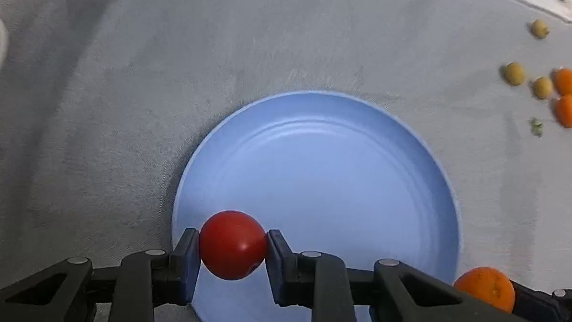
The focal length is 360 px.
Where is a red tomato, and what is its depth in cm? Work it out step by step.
Position in the image: (232, 240)
Edges: (207, 220), (255, 268)
Span in the image = √((255 - 207)² + (268 - 220)²) = 68 px
Physical span ≈ 2.8 cm
Depth = focal length × physical span / span in the image = 360 × 2.8 / 68 = 14.8 cm
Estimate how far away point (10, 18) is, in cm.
15.6
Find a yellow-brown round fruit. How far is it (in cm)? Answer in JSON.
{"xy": [514, 74], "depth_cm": 29.6}
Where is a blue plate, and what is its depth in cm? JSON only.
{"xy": [320, 166], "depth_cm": 24.8}
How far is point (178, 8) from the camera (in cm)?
32.1
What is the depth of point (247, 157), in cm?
24.6
